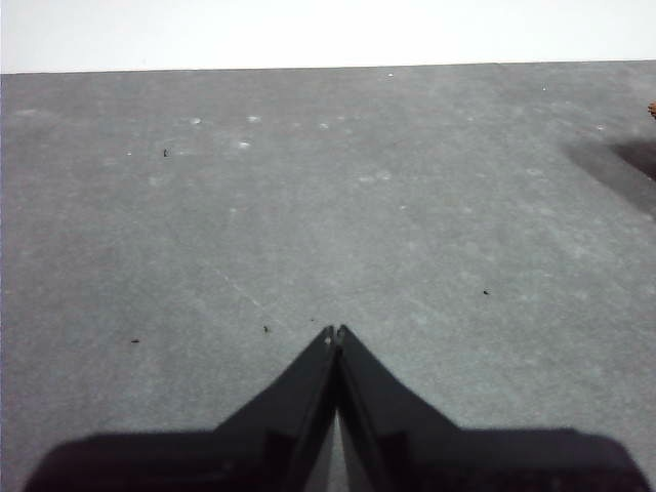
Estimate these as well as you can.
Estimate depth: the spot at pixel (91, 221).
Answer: 356 mm.
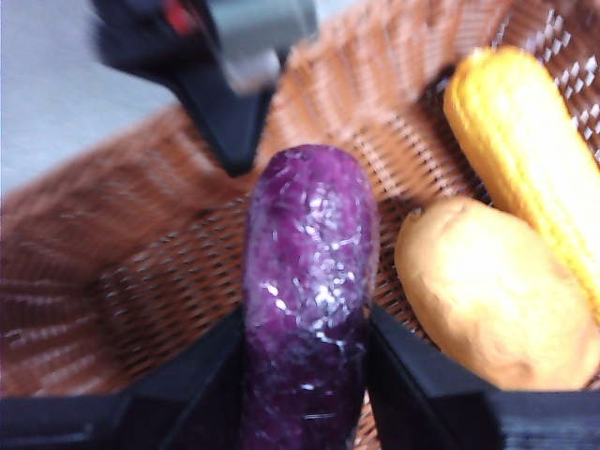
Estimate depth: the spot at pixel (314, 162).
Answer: 107 mm.
